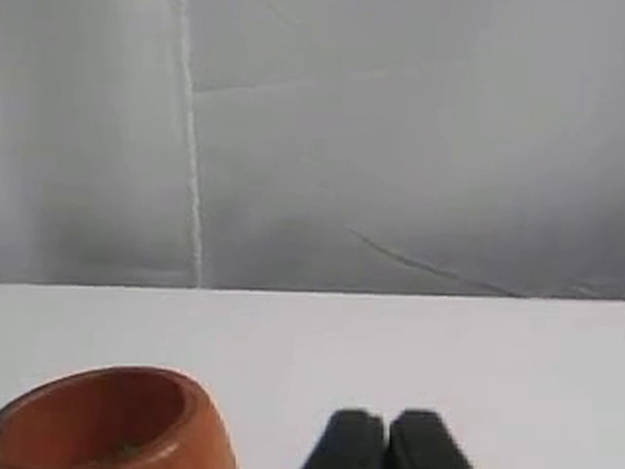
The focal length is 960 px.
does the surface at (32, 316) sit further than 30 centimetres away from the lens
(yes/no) yes
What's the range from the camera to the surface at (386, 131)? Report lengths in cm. 79.9 centimetres
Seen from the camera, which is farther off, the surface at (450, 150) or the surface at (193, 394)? the surface at (450, 150)
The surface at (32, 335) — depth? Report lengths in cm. 70.7 centimetres
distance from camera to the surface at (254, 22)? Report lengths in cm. 79.7 centimetres
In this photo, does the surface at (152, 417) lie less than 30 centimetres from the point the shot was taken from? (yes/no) no
